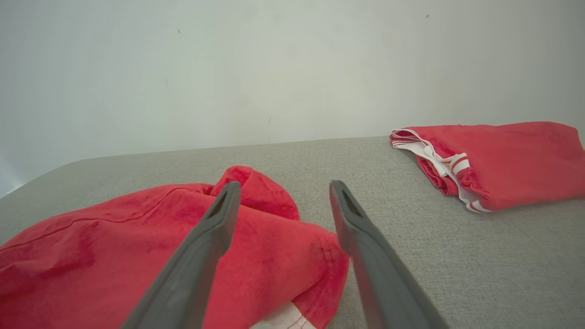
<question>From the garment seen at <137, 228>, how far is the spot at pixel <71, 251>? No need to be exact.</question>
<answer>About 5 cm.</answer>
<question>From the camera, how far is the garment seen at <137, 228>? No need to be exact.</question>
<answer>About 21 cm.</answer>
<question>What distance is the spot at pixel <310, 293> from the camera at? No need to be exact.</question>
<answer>About 17 cm.</answer>
